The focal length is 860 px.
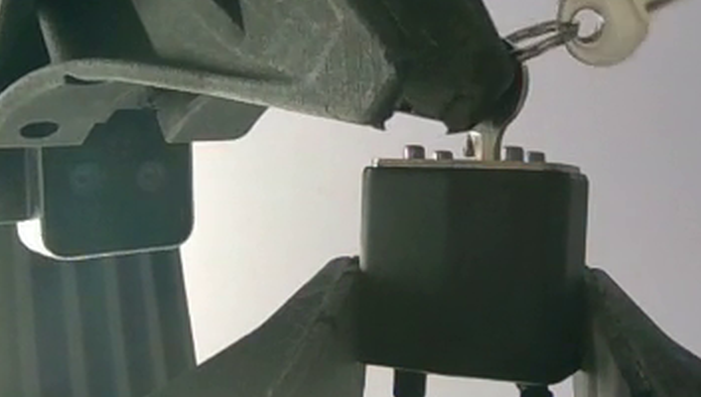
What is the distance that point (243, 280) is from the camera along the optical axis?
1010 millimetres

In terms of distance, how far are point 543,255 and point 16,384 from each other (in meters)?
2.368

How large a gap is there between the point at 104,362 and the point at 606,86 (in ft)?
6.686

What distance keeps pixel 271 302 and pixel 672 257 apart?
1.461ft

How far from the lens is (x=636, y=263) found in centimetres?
77.9

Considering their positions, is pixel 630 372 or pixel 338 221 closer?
pixel 630 372

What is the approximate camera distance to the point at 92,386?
97.93 inches

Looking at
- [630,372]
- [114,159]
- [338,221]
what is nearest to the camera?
[630,372]

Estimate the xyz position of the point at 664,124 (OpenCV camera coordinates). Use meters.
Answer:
(0.303, -0.071, 0.792)

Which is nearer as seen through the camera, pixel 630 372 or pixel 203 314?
pixel 630 372

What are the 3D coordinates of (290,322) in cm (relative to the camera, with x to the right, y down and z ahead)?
(-0.7, 1.6, 11.4)

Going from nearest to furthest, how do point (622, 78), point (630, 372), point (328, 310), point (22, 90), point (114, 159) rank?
point (630, 372) < point (328, 310) < point (22, 90) < point (114, 159) < point (622, 78)

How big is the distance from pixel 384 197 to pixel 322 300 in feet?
0.065

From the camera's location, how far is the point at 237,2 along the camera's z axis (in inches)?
5.35

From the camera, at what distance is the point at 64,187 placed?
23.6 centimetres

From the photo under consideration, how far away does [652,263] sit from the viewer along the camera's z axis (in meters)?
0.772

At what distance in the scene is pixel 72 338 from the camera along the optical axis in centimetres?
248.6

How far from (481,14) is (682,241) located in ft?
2.312

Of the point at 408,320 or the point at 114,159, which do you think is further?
the point at 114,159

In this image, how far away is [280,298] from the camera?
980 mm

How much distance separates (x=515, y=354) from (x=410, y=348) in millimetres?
16

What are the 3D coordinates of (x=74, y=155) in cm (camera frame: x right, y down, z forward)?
(-7.0, -1.1, 23.7)

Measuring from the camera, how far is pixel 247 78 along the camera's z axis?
0.137 metres
